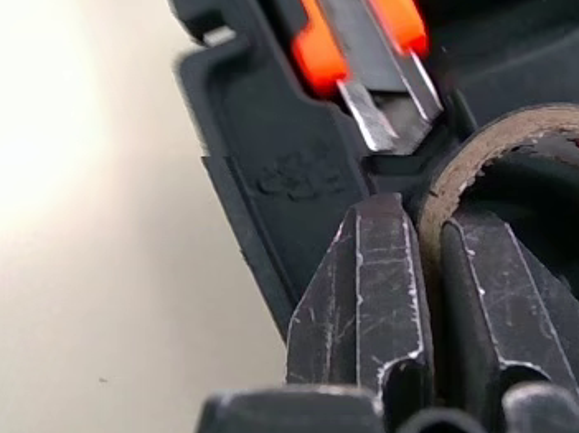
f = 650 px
(1) which one is more distant pixel (63, 338) or pixel (388, 407)
Solution: Pixel (63, 338).
(2) which one is more distant pixel (53, 353) or pixel (475, 284)
Solution: Pixel (53, 353).
(3) which one is more distant pixel (231, 45) or pixel (411, 277)
Solution: Pixel (231, 45).
(4) What's the range from the camera to pixel (274, 251) in millimeters?
Solution: 124 mm.
(5) In the actual world, pixel (231, 45) is how far from pixel (411, 277) in millimeters?
Solution: 81 mm.
